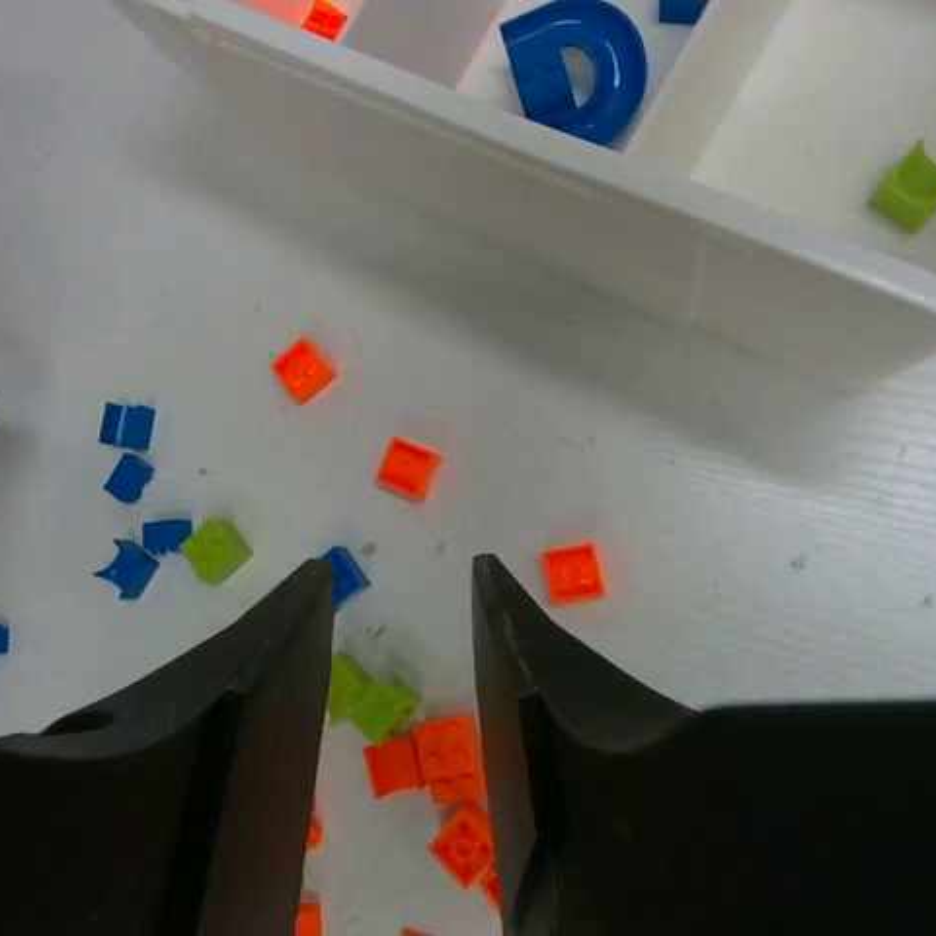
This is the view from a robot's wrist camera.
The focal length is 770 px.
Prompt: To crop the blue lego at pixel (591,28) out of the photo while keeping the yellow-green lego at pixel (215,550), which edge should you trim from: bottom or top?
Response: top

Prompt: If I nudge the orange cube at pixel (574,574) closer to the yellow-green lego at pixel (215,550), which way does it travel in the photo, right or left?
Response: left

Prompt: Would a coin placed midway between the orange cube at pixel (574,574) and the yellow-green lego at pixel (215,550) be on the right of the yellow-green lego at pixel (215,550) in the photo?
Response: yes

